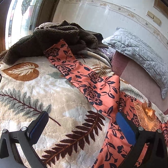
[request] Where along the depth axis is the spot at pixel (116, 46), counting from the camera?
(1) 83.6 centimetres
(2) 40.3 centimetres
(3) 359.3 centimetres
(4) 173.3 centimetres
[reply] (2)
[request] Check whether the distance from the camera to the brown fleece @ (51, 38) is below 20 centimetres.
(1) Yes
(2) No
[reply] (2)
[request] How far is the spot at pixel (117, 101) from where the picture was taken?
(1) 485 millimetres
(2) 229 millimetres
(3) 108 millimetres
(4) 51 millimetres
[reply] (2)
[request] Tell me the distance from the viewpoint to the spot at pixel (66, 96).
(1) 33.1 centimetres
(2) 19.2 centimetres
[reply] (2)
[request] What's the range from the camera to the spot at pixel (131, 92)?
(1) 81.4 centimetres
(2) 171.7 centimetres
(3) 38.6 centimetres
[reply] (3)
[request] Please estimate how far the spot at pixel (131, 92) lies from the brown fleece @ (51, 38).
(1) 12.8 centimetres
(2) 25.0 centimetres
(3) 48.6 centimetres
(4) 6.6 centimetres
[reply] (3)
